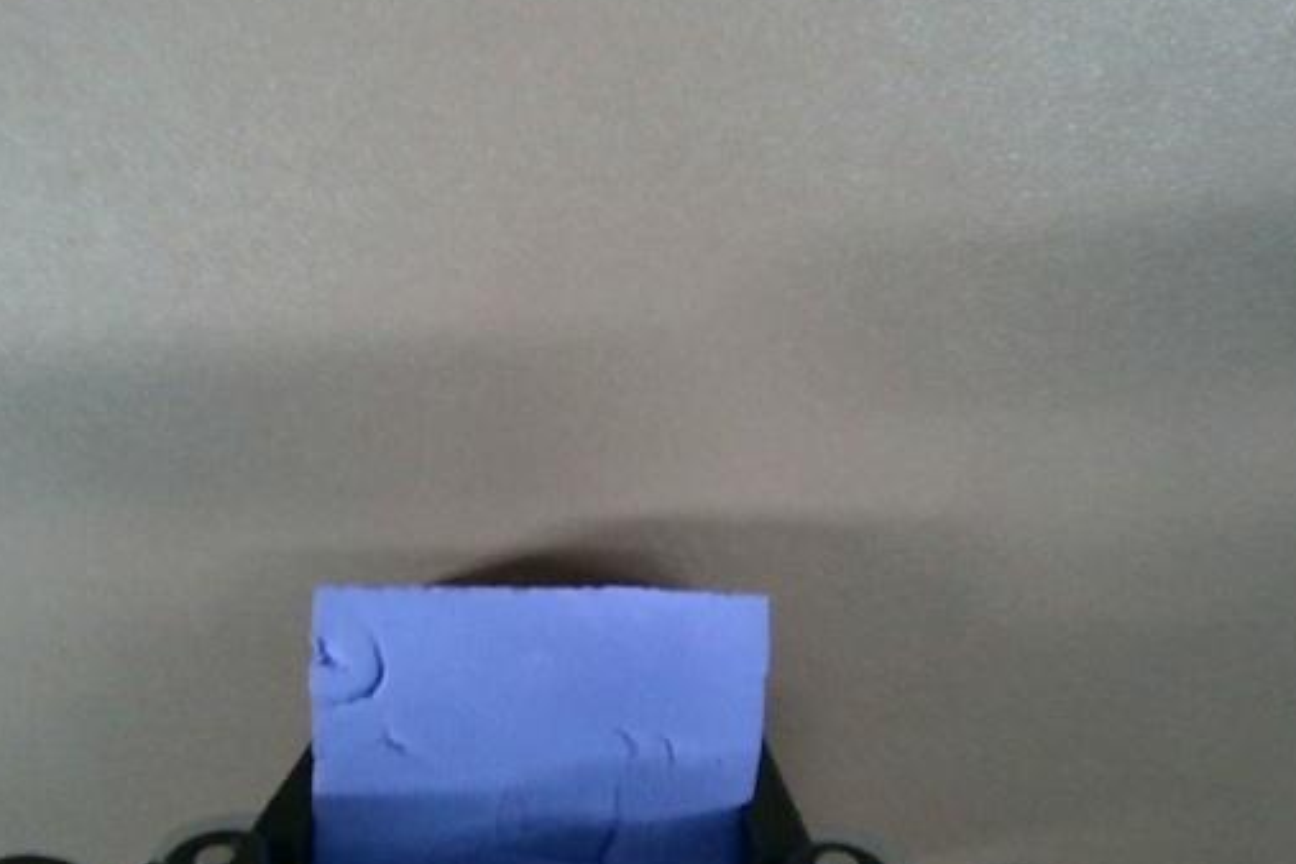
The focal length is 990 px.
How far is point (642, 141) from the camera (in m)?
0.166
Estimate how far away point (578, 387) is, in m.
0.174
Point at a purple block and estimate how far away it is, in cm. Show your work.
Position in the image: (538, 755)
Edges: (315, 806), (742, 806)
Span in the image = 742 - 315 = 427 px
Real span ≈ 5.4 cm
Depth = focal length × real span / span in the image = 990 × 5.4 / 427 = 12.5 cm
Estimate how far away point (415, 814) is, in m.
0.124
